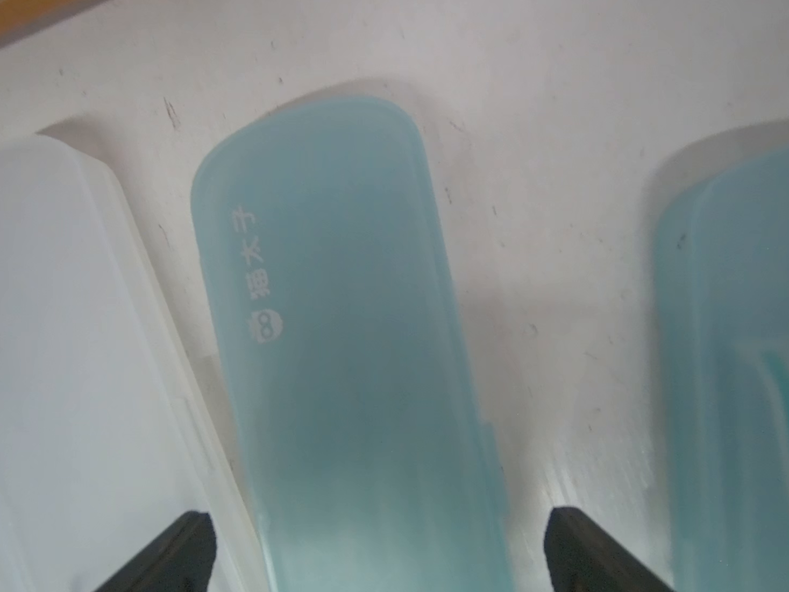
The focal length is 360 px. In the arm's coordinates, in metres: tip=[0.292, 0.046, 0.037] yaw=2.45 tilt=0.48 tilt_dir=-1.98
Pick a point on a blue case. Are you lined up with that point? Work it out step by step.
Blue case: at (334, 314)
Where the gripper would land: (369, 488)
Gap right in the image: about -0.011 m
Gap up in the image: about 0.049 m
Image right, in the arm's axes = (cos(yaw), sin(yaw)) = (cos(2.45), sin(2.45)) = (-0.770, 0.638)
Image up, in the arm's axes = (-sin(yaw), cos(yaw)) = (-0.638, -0.770)
Move = gap right * image right + gap up * image up = -0.011 * (-0.770, 0.638) + 0.049 * (-0.638, -0.770) = (-0.023, -0.045) m
Target = tip + move = (0.292, 0.046) + (-0.023, -0.045) = (0.269, 0.001) m
Distance to move = sqrt((-0.023)^2 + (-0.045)^2) = 0.051 m
Lined up (within 0.02 m)? 0.051 >= 0.02, so no
